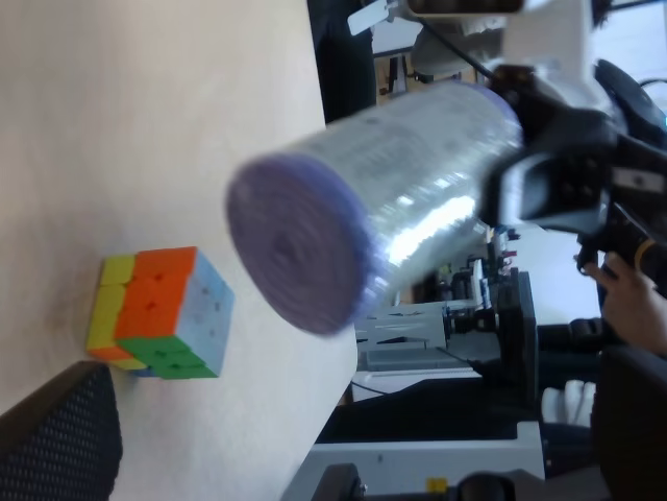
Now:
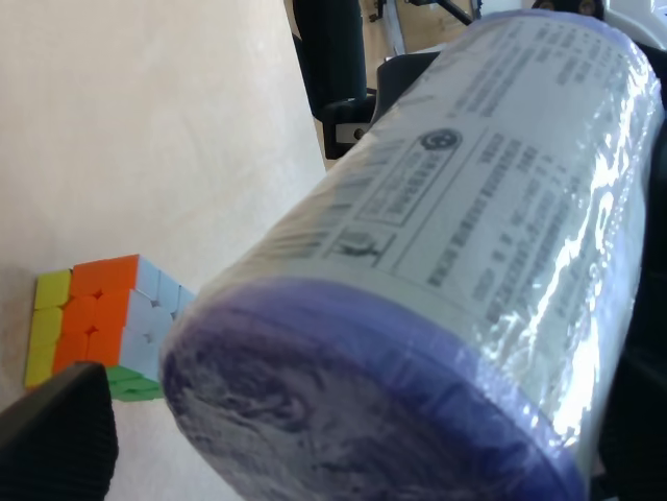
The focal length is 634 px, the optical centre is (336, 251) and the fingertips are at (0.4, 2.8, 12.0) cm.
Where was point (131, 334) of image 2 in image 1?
[185, 313]
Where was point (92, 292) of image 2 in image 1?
[153, 275]
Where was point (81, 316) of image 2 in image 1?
[143, 294]
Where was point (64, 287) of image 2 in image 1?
[128, 269]
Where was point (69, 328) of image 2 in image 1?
[131, 303]
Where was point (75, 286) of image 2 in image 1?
[138, 268]
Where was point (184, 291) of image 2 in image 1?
[228, 290]
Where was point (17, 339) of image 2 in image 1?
[83, 308]
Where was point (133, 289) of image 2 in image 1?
[190, 275]
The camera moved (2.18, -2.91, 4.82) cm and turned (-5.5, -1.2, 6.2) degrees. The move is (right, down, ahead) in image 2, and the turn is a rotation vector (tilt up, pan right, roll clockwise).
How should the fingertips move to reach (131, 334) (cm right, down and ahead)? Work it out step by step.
Match in image 1: (185, 313)
Lens distortion: small
With the camera's turn undone = (185, 313) rotated by (5.5, 1.2, -6.2) degrees = (204, 267)
Shift in x = 204 - 131 = 73 px
Pixels from centre = 204 - 336 = -132 px
Depth = (focal length * move right - pixels from centre * move ahead) / shift = (634 * 2.18 - (-132) * 4.82) / 73 = (1382.12 - (-636.24)) / 73 = 2018.36 / 73 = 27.6 cm
Right of the camera = (x - centre x) * depth / focal length = (131 - 336) * 27.6 / 634 = -8.9 cm
Down from the camera = (y - centre y) * depth / focal length = (334 - 251) * 27.6 / 634 = 3.6 cm
Offset = (right, down, depth) - fingertips = (-8.9, 3.6, 27.6) - (0.4, 2.8, 12.0) = (-9.3, 0.8, 15.6) cm
If I closed now, would that point be between the fingertips? no
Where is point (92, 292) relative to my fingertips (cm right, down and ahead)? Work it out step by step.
Match in image 1: (153, 275)
Lens distortion: small
With the camera's turn undone = (153, 275) rotated by (5.5, 1.2, -6.2) degrees = (168, 233)
Shift in x = 168 - 92 = 76 px
Pixels from centre = 168 - 336 = -168 px
Depth = (focal length * move right - pixels from centre * move ahead) / shift = (634 * 2.18 - (-168) * 4.82) / 76 = (1382.12 - (-809.76)) / 76 = 2191.88 / 76 = 28.8 cm
Right of the camera = (x - centre x) * depth / focal length = (92 - 336) * 28.8 / 634 = -11.1 cm
Down from the camera = (y - centre y) * depth / focal length = (292 - 251) * 28.8 / 634 = 1.9 cm
Offset = (right, down, depth) - fingertips = (-11.1, 1.9, 28.8) - (0.4, 2.8, 12.0) = (-11.5, -0.9, 16.8) cm
If I closed now, would that point be between the fingertips? no
